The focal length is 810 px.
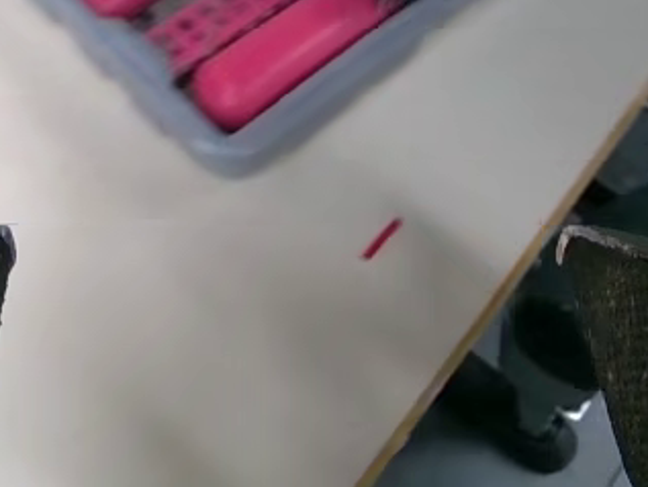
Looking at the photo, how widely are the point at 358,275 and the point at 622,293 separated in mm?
126

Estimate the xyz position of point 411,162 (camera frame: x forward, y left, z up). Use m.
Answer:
(0.239, -0.025, 0.024)

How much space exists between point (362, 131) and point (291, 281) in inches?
2.05

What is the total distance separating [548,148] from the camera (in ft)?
0.828

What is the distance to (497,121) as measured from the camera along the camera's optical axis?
0.251 metres

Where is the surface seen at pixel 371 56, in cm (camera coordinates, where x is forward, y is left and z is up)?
(22.8, -1.3, 5.3)

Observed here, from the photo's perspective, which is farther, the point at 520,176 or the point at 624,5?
the point at 624,5

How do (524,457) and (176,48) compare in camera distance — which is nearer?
(176,48)

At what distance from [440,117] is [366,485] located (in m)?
0.109

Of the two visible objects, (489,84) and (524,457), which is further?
(524,457)

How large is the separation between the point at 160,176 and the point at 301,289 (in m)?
0.049

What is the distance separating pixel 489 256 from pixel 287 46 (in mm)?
82

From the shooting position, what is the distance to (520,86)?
0.848ft

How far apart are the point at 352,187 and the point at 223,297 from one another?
50 millimetres

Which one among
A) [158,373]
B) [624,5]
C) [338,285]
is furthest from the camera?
[624,5]

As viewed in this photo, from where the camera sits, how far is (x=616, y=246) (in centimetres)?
9.9

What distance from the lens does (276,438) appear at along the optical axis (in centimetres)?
19.9

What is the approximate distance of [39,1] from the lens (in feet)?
0.751

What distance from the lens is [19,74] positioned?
21.9 cm

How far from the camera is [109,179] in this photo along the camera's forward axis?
0.213 metres

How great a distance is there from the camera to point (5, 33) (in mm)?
223

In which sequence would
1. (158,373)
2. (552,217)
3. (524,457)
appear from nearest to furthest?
(158,373) < (552,217) < (524,457)

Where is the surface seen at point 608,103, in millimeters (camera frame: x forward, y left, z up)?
(265, -89, 45)
